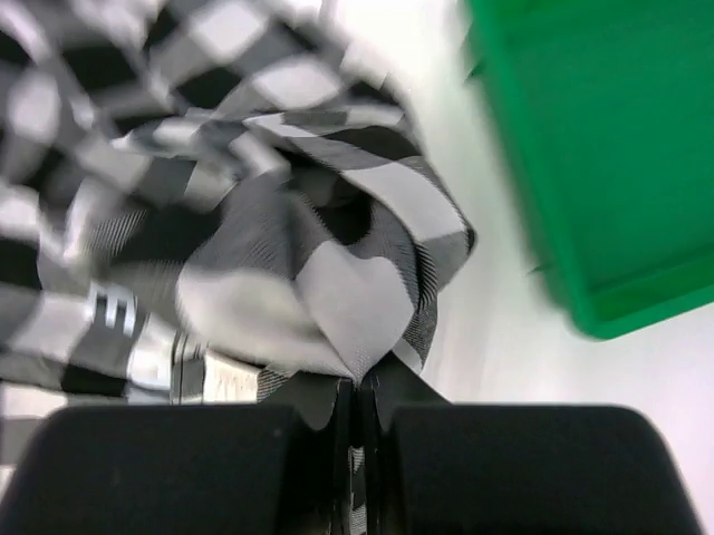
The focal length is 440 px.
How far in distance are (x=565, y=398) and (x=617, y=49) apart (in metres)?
0.275

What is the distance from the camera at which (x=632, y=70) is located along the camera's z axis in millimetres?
339

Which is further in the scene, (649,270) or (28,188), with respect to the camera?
(649,270)

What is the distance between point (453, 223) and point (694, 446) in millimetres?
345

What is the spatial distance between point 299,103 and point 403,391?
0.858 ft

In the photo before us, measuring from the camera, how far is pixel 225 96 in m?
0.299

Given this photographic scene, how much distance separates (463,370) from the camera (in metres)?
0.329

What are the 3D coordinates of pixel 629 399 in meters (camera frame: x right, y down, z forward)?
(0.207, 0.098, 0.334)

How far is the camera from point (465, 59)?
1.099 feet

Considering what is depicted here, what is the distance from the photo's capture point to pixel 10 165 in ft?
1.034

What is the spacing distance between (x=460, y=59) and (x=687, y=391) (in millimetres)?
313

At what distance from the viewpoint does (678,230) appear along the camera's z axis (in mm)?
334

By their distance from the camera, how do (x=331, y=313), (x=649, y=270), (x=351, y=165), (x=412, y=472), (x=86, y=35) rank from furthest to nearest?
(x=649, y=270) → (x=86, y=35) → (x=351, y=165) → (x=331, y=313) → (x=412, y=472)

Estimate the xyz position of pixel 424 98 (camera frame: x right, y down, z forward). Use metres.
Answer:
(0.048, -0.133, 0.333)

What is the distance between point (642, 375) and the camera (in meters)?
0.335

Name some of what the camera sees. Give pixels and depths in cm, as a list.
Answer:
- shirt (335, 302): 10.3 cm

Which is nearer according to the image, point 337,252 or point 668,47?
point 337,252

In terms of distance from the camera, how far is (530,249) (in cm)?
33.3
